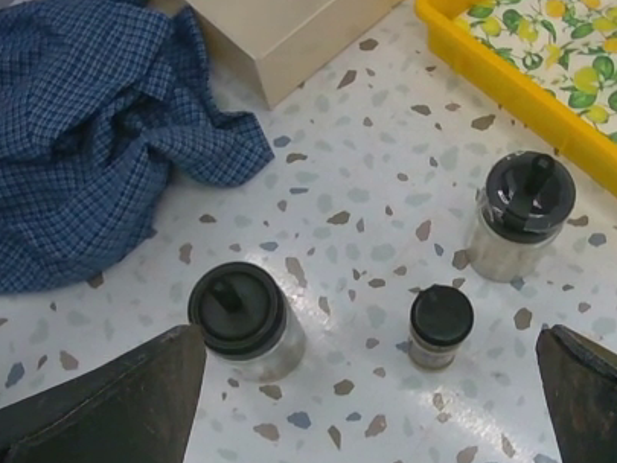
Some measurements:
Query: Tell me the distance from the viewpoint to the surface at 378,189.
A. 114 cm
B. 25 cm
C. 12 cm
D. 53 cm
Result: D
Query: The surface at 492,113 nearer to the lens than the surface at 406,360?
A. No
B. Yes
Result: A
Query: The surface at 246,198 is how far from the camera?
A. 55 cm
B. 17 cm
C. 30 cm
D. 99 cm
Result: A
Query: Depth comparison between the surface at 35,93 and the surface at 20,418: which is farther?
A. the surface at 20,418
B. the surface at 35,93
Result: B
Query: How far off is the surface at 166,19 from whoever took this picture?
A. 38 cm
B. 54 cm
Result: B
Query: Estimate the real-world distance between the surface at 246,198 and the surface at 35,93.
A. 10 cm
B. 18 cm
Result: B
